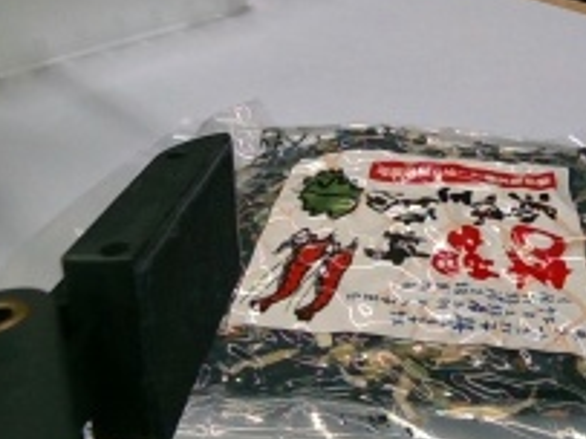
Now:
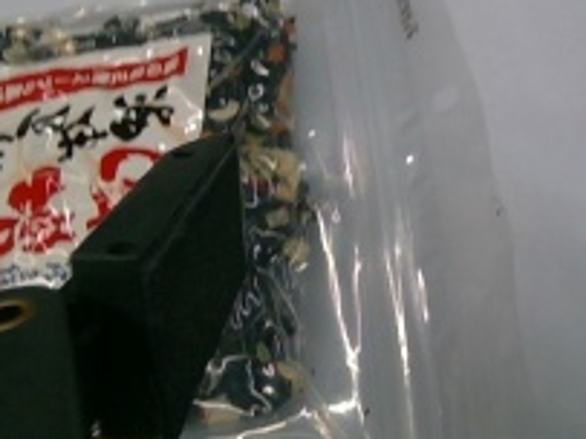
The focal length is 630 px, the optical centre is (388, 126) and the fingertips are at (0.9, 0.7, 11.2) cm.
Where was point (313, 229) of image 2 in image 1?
out of view
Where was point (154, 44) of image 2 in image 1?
[523, 165]
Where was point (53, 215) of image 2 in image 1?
[481, 258]
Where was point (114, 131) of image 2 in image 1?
[514, 214]
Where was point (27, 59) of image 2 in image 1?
[424, 153]
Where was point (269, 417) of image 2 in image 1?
out of view
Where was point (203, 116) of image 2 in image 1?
[579, 219]
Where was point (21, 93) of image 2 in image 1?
[431, 174]
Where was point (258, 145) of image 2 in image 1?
out of view
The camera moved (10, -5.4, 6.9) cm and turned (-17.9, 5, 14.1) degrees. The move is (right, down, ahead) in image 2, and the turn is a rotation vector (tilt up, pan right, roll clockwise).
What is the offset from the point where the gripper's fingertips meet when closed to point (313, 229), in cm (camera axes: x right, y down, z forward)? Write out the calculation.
Same point in image 1: out of view, so can't triangulate
Depth by eye ≈ 15.3 cm
Right of the camera = (x − centre x) × depth ÷ focal length = (313 − 388) × 15.3 ÷ 630 = -1.8 cm
Down from the camera = (y − centre y) × depth ÷ focal length = (229 − 126) × 15.3 ÷ 630 = 2.5 cm
From the fingertips = (right, down, depth) − fingertips = (-1.8, 2.5, 15.3) − (0.9, 0.7, 11.2) = (-2.7, 1.8, 4.1) cm
Would the fingertips close on that exact spot? no
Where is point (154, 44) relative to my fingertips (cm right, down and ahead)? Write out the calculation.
Same point in image 1: (523, 165)
Lens distortion: small
With the camera's turn undone = (523, 165) rotated by (17.9, -5, -14.1) degrees = (451, -61)
Shift in x = 451 − 154 = 297 px
Pixels from centre = 451 − 388 = 63 px
Depth = (focal length × move right − pixels from centre × move ahead) ÷ shift = (630 × 10 − 63 × 6.9) ÷ 297 = (6300 − 434.7) ÷ 297 = 5865.3 ÷ 297 = 19.7 cm
Right of the camera = (x − centre x) × depth ÷ focal length = (154 − 388) × 19.7 ÷ 630 = -7.3 cm
Down from the camera = (y − centre y) × depth ÷ focal length = (44 − 126) × 19.7 ÷ 630 = -2.6 cm
From the fingertips = (right, down, depth) − fingertips = (-7.3, -2.6, 19.7) − (0.9, 0.7, 11.2) = (-8.2, -3.3, 8.5) cm
Would the fingertips close on that exact spot? no
